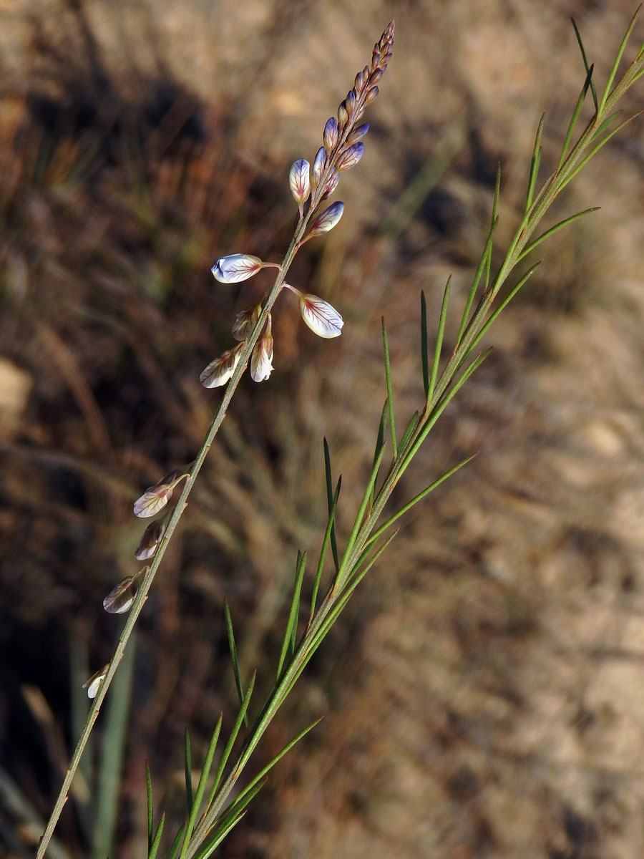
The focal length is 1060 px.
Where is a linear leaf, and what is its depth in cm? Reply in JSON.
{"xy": [389, 386], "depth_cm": 11.5}
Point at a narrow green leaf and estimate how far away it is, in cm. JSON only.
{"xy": [323, 552], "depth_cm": 12.8}
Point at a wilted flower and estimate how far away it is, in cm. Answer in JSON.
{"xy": [262, 356], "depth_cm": 12.5}
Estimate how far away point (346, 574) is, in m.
0.119
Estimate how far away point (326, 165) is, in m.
0.117
